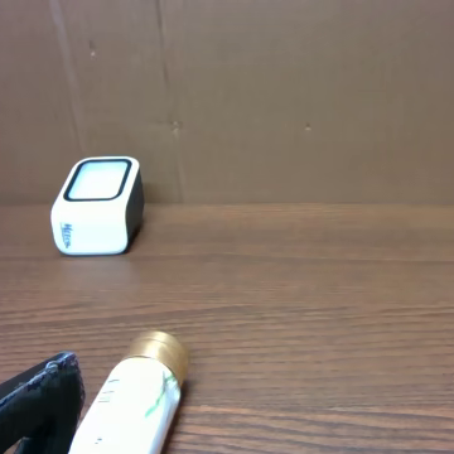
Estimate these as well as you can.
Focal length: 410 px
Hooking the scanner and towing it rightward across the picture would take it which way, toward the centre or away from the centre?
Answer:
toward the centre
Which direction in the camera image, right or left, would you advise sending the gripper so it ends up nearer the scanner?
Answer:
left
If the picture loses rows of pixels from its bottom, does the scanner outlast the tube?
Answer:
yes
Does the left half of the photo contain more or less of the tube than the right half?
Answer:
more
